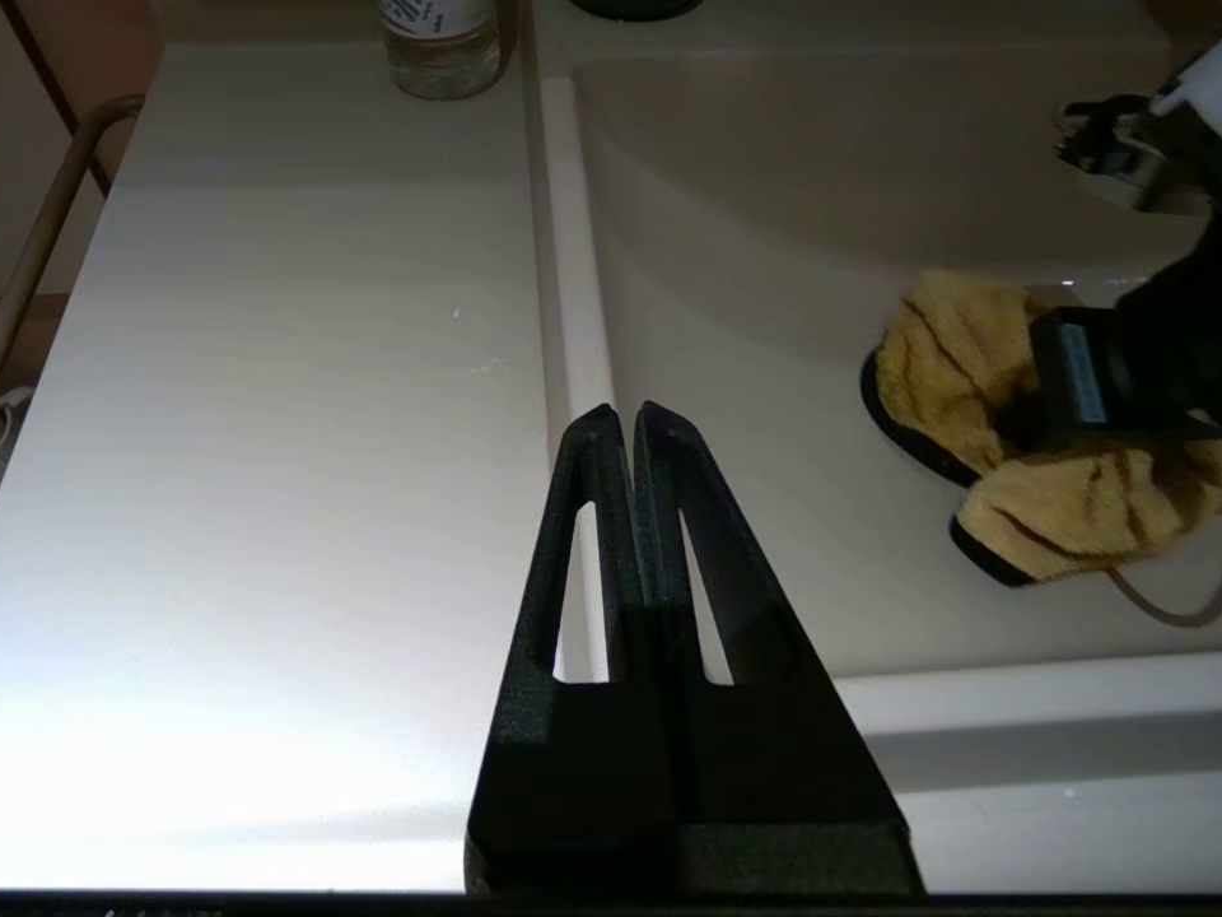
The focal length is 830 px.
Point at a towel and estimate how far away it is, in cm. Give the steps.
Position in the image: (1069, 511)
Endpoints: (887, 331), (1158, 553)
Size in pixels = √((1158 − 887)² + (553 − 331)²) = 350 px
Actual size ≈ 16.9 cm
Distance from the camera = focal length × actual size ÷ size in pixels = 830 × 16.9 ÷ 350 = 40.1 cm
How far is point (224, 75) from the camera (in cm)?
56.8
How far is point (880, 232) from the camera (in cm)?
52.8
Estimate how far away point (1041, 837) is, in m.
0.280
